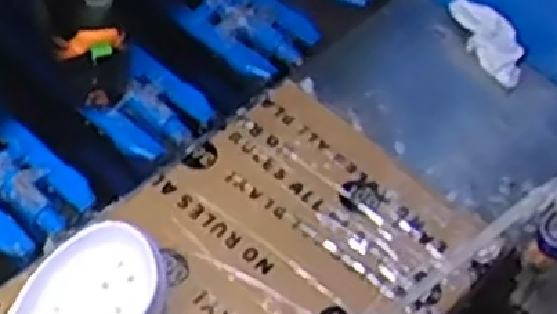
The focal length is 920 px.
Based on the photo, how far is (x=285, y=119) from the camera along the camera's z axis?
0.793 metres

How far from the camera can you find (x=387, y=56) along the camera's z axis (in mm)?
847

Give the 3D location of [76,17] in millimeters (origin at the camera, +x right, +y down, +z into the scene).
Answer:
(-162, -113, 733)

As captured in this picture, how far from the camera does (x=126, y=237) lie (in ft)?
2.071

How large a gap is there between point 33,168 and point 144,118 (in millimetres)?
111

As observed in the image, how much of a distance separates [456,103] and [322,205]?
173mm

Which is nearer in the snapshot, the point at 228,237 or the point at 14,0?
the point at 228,237

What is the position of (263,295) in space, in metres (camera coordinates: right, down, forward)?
(-0.011, 0.103, 0.686)

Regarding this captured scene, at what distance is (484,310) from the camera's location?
2.616 ft

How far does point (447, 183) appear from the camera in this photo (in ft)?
2.530

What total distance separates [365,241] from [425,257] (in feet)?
0.153

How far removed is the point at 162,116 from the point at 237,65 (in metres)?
0.112

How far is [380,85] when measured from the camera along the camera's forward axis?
828 millimetres

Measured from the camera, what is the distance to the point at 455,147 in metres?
0.801

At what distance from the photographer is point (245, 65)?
0.891m

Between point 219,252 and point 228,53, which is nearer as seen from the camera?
point 219,252

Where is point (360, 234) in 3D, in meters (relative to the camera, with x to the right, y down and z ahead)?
(0.064, 0.061, 0.726)

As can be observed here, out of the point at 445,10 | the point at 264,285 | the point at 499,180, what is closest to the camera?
the point at 264,285

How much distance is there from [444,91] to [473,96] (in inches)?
1.10

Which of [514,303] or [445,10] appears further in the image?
[445,10]

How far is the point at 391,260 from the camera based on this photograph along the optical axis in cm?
71.7

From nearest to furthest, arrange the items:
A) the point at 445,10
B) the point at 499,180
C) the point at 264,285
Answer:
the point at 264,285, the point at 499,180, the point at 445,10

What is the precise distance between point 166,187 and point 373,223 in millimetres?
168
